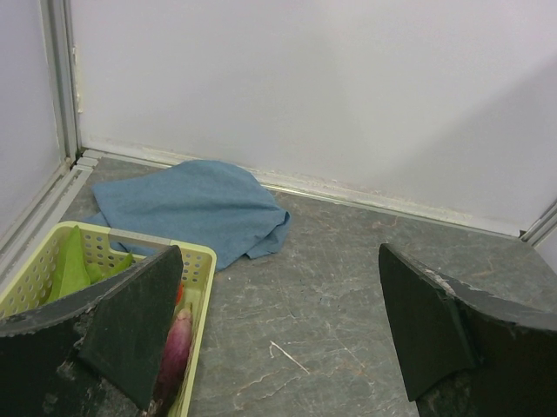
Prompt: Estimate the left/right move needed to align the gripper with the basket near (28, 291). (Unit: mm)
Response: My estimate is 294 mm to the left.

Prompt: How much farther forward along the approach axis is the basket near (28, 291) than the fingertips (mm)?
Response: Approx. 96 mm.

